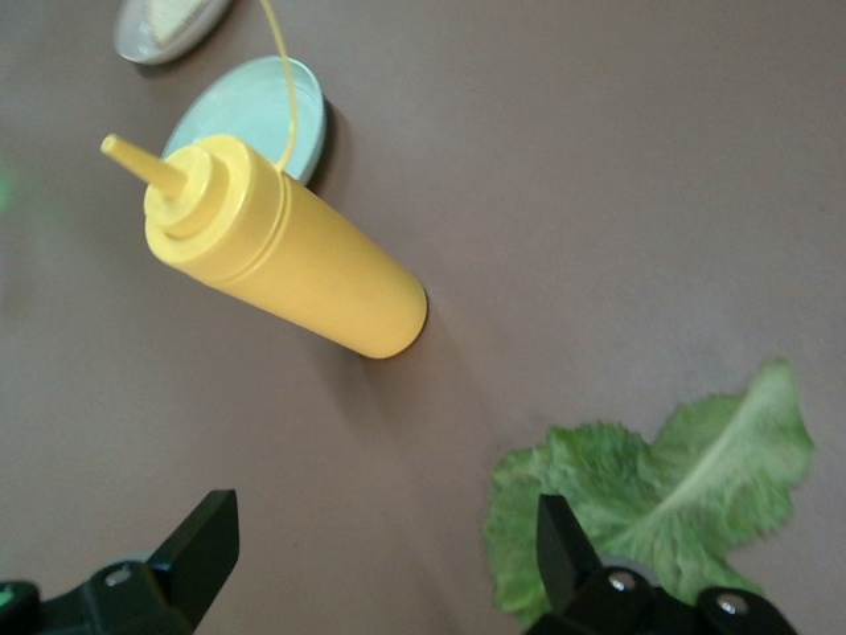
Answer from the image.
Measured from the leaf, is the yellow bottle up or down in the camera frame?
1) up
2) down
1) up
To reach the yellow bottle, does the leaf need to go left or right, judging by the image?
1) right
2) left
2) left
